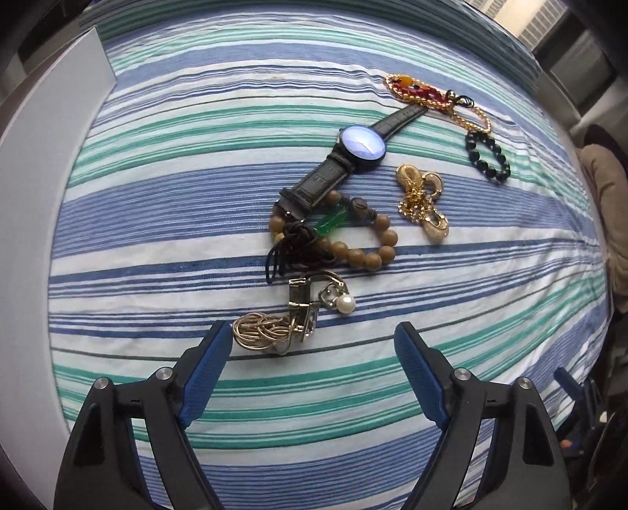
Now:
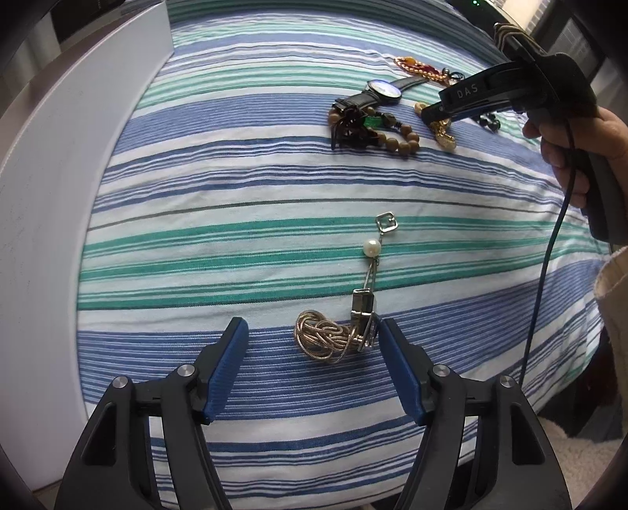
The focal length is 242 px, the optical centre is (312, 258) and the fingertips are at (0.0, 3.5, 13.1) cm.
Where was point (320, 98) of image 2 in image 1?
[266, 174]
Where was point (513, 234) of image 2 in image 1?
[494, 342]
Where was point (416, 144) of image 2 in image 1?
[390, 250]
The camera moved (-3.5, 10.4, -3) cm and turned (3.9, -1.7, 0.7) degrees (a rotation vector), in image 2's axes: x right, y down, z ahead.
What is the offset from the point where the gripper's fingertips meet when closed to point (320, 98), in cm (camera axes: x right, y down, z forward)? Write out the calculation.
Match in image 1: (266, 174)
Lens distortion: too large to triangulate
Depth by eye ≈ 19.2 cm
Right of the camera ≈ 0.7 cm
Down from the camera ≈ -15.2 cm
From the fingertips = (right, down, depth) − fingertips = (0.7, -15.2, 19.2) − (0.0, 3.5, 13.1) = (0.7, -18.7, 6.1) cm
Between the fingers? no
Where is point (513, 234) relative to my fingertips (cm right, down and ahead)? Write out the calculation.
Match in image 1: (494, 342)
Lens distortion: too large to triangulate
Depth by eye ≈ 17.6 cm
Right of the camera ≈ 19.8 cm
Down from the camera ≈ -2.4 cm
From the fingertips = (right, down, depth) − fingertips = (19.8, -2.4, 17.6) − (0.0, 3.5, 13.1) = (19.8, -5.9, 4.5) cm
Between the fingers? no
